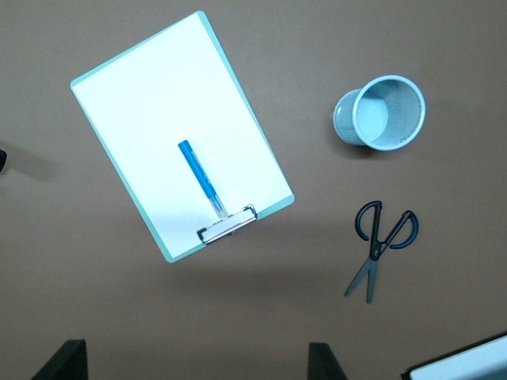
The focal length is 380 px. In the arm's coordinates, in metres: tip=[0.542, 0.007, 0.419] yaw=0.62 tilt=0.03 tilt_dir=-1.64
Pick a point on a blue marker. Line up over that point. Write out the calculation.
Blue marker: pixel (183, 146)
Spot straight below the gripper: (221, 216)
Offset right in the picture ≈ -0.055 m
Offset up in the picture ≈ 0.107 m
Picture right, in the arm's axes = (cos(yaw), sin(yaw)) = (cos(0.62), sin(0.62)) = (0.814, 0.581)
Picture up, in the arm's axes = (-sin(yaw), cos(yaw)) = (-0.581, 0.814)
Move = offset right · picture right + offset up · picture up = -0.055 · (0.814, 0.581) + 0.107 · (-0.581, 0.814) = (-0.107, 0.055) m
Goal = tip + move = (0.542, 0.007) + (-0.107, 0.055) = (0.435, 0.062) m
Distance to move = √((-0.107)² + 0.055²) = 0.120 m
Already lined up (within 0.02 m)? 0.120 ≥ 0.02, so no
